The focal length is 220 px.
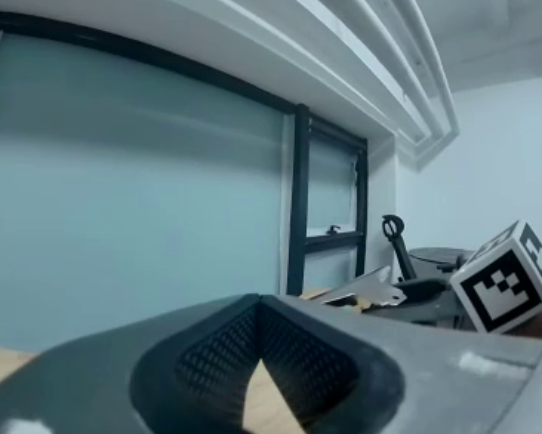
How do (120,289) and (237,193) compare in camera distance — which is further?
(237,193)

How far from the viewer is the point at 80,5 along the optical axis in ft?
1.23

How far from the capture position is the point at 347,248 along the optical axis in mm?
1856

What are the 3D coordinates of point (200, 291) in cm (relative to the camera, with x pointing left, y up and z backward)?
(32.4, -35.3, -101.2)

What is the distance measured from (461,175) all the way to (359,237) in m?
1.43

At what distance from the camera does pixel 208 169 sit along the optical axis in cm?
98.1

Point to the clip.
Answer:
(357,288)

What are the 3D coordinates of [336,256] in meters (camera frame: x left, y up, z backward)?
(-0.519, -0.322, -1.752)

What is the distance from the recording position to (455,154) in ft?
6.62

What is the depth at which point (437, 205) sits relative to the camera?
7.180 feet

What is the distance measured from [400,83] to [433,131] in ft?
3.77

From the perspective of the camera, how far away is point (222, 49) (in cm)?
71.9

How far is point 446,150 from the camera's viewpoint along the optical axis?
207.3cm

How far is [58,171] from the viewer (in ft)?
1.90

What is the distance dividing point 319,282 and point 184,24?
1672 millimetres

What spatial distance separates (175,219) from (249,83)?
75.8 cm

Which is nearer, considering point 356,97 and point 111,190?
point 111,190

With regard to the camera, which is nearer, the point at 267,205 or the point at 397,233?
the point at 267,205
